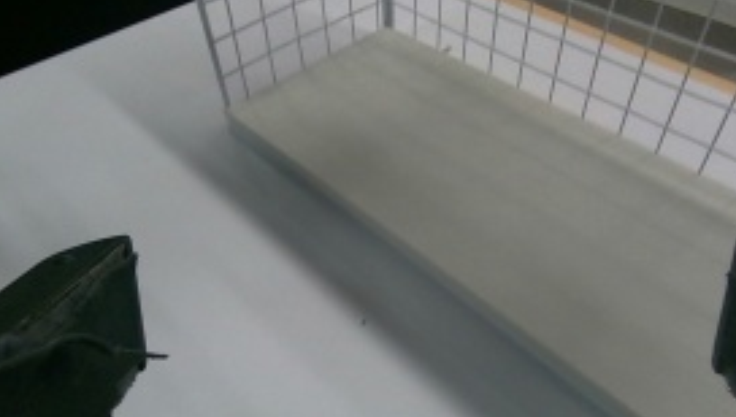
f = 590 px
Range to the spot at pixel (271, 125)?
Somewhere near 38.6 cm.
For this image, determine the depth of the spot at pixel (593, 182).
I'd estimate 32.9 cm.
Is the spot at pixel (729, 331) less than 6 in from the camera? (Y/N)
Y
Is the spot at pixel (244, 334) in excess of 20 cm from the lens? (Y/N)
Y
